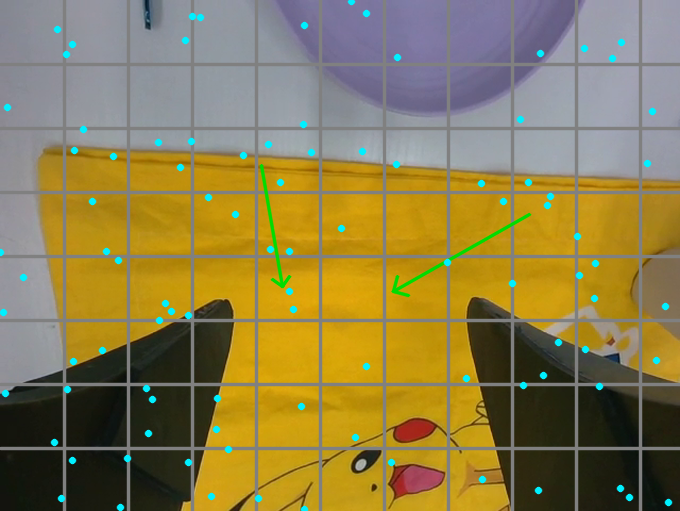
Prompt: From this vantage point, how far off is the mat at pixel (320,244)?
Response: The mat at pixel (320,244) appears at a camera distance of 10.8 in.

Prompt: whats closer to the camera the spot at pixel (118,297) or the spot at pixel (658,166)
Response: The spot at pixel (118,297) and the spot at pixel (658,166) differ in depth, and the closer of them is the spot at pixel (118,297).

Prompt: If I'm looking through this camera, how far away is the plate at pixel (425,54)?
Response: The camera is separated from the plate at pixel (425,54) by 9.9 in.

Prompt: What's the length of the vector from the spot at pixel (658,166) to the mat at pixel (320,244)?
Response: The 3D distance between the spot at pixel (658,166) and the mat at pixel (320,244) comes to 10.9 in.

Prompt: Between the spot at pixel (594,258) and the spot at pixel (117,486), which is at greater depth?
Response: Ranking the spot at pixel (594,258) and the spot at pixel (117,486) by depth, the farther comes out as the spot at pixel (594,258).

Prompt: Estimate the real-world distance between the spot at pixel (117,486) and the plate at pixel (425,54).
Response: From the spot at pixel (117,486) to the plate at pixel (425,54) it is 10.1 in.

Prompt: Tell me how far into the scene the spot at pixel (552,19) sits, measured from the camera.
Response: From the look of it, the spot at pixel (552,19) is 10.1 in from the camera.

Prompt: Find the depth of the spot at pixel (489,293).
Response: The z-distance from the camera to the spot at pixel (489,293) is 12.7 in.

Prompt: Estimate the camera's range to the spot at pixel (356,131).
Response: The camera is separated from the spot at pixel (356,131) by 10.1 in.

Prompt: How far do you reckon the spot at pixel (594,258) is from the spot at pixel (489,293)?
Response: The Euclidean distance from the spot at pixel (594,258) to the spot at pixel (489,293) measures 3.8 in.

